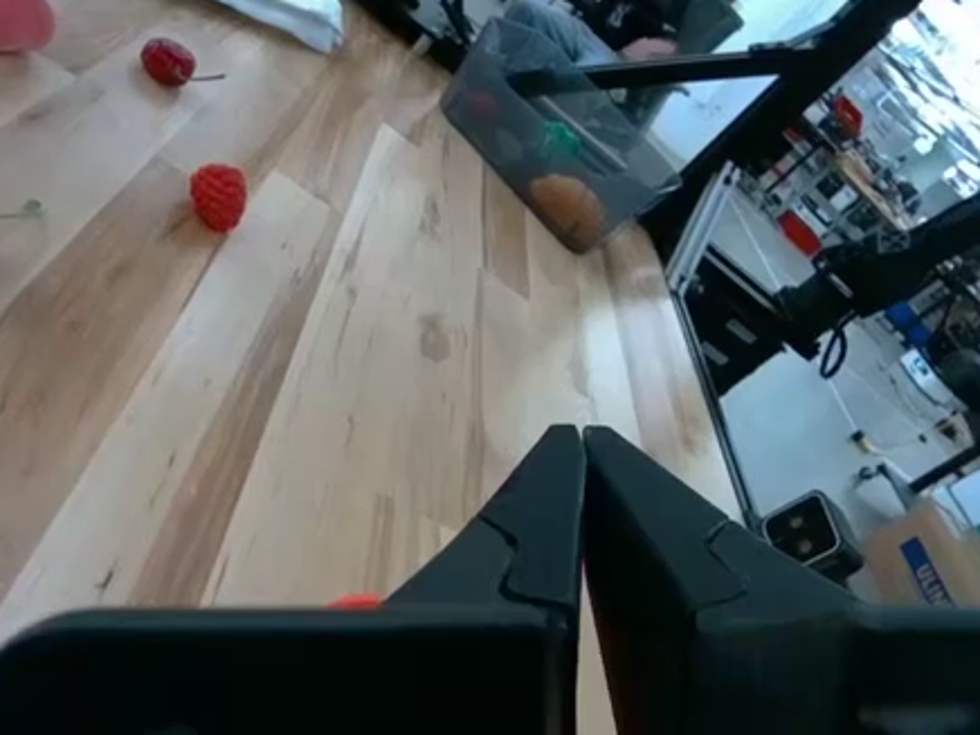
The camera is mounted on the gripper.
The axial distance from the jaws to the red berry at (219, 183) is 22 centimeters.
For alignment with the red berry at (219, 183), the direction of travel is left.
